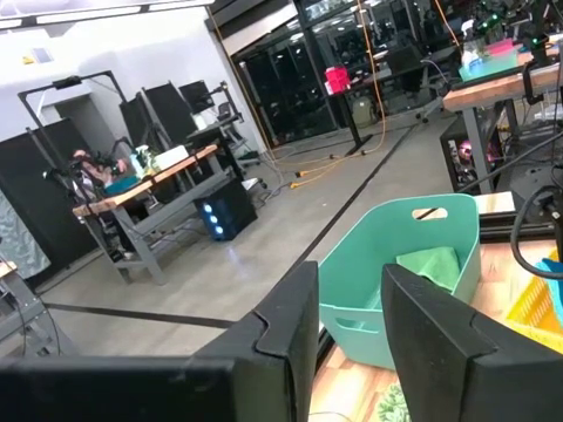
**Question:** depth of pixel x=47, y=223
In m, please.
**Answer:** 4.746 m

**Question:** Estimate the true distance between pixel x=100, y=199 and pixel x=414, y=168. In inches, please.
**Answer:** 109.6 in

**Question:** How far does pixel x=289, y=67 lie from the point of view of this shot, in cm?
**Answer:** 533.9 cm

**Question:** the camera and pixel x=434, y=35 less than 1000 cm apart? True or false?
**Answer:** True

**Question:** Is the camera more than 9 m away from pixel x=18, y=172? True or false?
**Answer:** False

